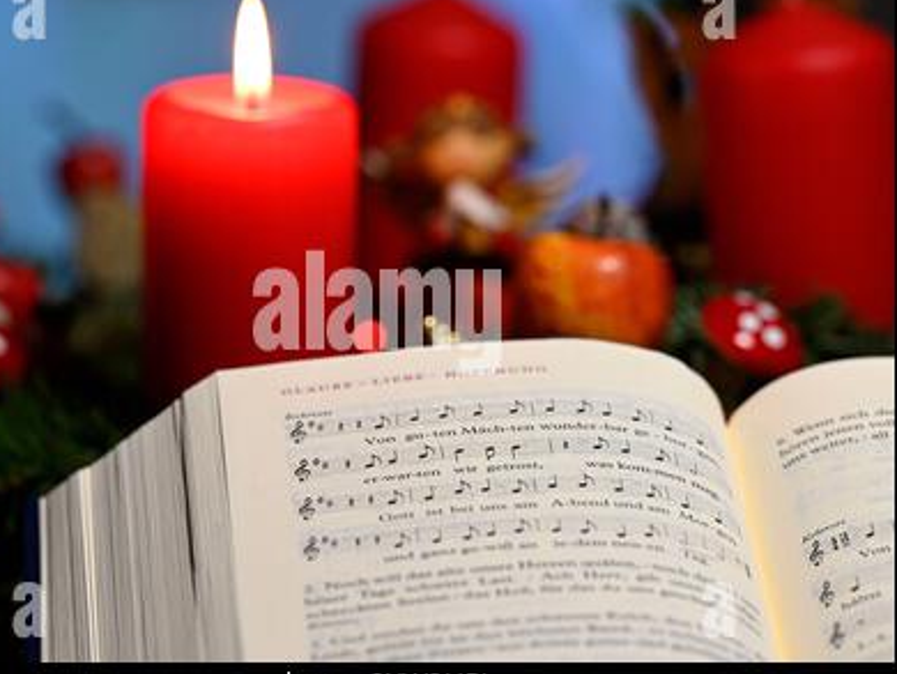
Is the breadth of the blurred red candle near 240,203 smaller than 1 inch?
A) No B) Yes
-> A
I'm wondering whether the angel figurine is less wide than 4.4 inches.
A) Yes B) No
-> A
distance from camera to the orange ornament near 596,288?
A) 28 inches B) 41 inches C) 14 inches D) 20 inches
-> A
